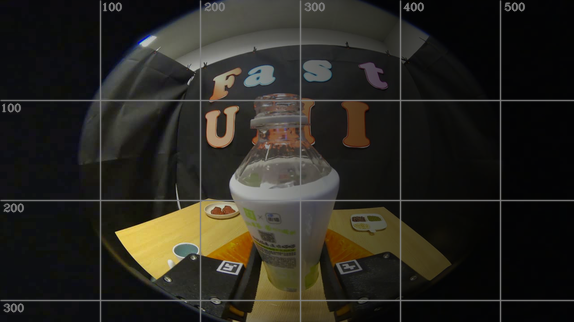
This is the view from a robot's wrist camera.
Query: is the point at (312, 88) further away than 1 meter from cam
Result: Nope
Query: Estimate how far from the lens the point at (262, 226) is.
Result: Approx. 0.072 meters
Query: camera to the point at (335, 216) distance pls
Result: Approx. 0.638 meters
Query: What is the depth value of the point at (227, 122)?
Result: Approx. 0.850 meters
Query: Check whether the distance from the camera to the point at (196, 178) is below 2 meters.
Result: Yep
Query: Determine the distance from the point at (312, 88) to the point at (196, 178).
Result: Approx. 1.087 meters
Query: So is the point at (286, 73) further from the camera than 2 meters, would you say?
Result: Nope
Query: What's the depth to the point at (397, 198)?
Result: Approx. 0.685 meters
